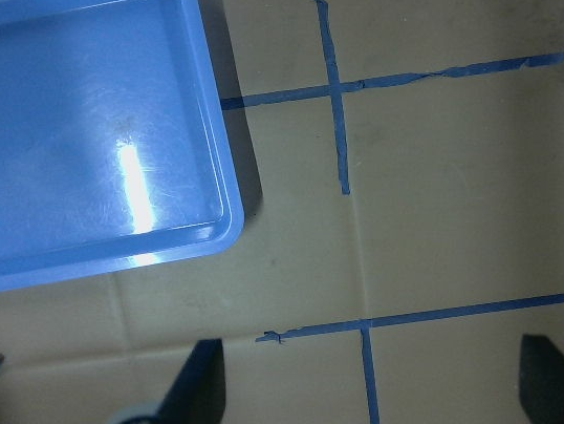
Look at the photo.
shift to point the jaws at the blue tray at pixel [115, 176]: Left by 22.1 centimeters / up by 1.9 centimeters
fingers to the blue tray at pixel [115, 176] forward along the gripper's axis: 31.1 centimeters
